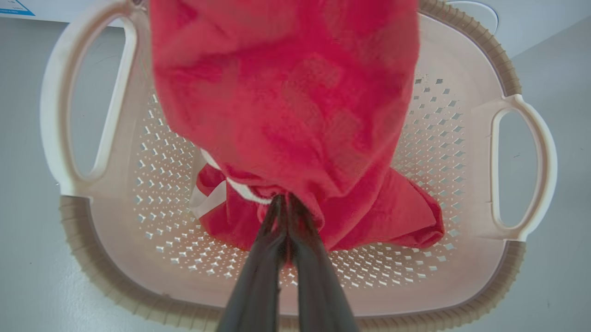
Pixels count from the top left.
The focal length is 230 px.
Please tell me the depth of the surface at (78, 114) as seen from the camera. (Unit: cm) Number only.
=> 25.4
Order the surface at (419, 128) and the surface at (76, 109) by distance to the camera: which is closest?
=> surface at (419, 128)
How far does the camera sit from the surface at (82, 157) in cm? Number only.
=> 24.6
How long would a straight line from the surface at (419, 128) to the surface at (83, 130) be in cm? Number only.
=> 37.3
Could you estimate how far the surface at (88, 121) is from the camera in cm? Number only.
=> 25.6
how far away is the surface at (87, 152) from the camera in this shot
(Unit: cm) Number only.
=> 24.9
